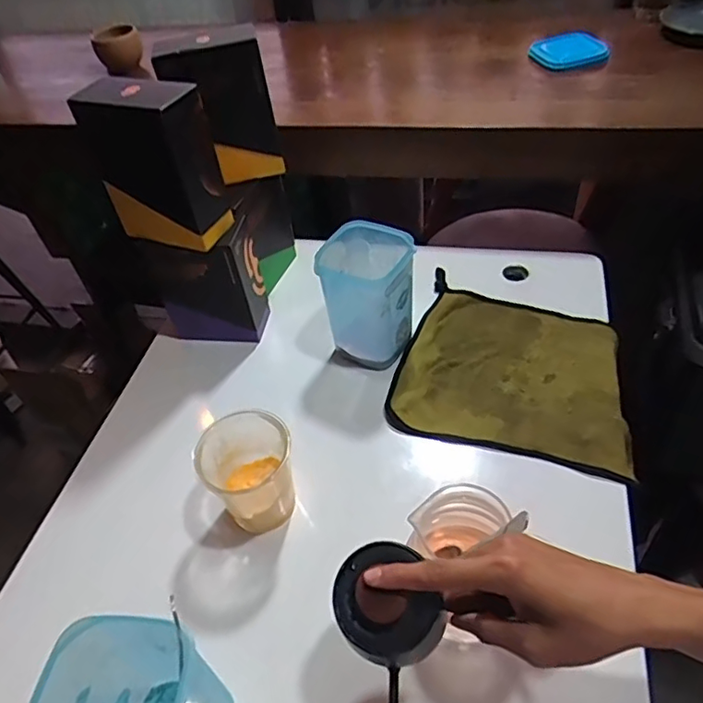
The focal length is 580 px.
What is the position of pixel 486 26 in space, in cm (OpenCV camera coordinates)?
(23.7, -56.9, 101.2)

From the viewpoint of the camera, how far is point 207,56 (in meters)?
0.599

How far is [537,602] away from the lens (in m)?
0.337

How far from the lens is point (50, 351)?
1827mm

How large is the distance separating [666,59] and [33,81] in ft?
3.343

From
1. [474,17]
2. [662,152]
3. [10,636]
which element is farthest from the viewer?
[474,17]

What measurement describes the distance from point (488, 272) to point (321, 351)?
260mm

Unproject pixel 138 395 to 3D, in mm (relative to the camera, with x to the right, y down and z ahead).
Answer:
(-254, 52, 691)

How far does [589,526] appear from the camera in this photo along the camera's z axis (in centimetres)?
60.6

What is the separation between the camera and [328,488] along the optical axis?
26.60 inches

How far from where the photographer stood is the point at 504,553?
0.351 metres

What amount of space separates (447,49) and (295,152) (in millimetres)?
299

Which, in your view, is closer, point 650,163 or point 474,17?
point 650,163

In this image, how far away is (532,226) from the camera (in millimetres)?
1143

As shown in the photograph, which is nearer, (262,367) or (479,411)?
(479,411)

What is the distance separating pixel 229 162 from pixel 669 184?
564mm

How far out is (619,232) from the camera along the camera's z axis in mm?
1059

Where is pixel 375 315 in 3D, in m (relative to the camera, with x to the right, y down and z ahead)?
(0.025, -0.038, 0.623)

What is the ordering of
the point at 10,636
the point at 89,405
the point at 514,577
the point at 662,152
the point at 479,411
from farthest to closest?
1. the point at 89,405
2. the point at 662,152
3. the point at 479,411
4. the point at 10,636
5. the point at 514,577

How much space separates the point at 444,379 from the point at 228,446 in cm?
25.6

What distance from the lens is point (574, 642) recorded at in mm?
332

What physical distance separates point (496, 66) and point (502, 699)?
0.772 metres
